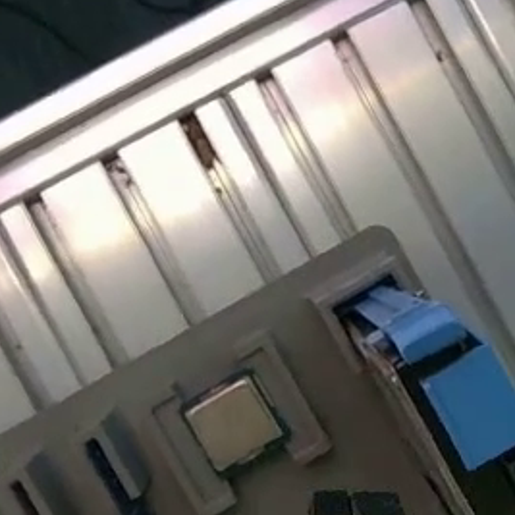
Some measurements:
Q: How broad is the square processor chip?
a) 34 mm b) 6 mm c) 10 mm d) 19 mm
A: a
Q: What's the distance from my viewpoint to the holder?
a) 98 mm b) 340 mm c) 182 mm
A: b
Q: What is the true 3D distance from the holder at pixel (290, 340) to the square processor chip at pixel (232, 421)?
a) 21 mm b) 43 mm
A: b
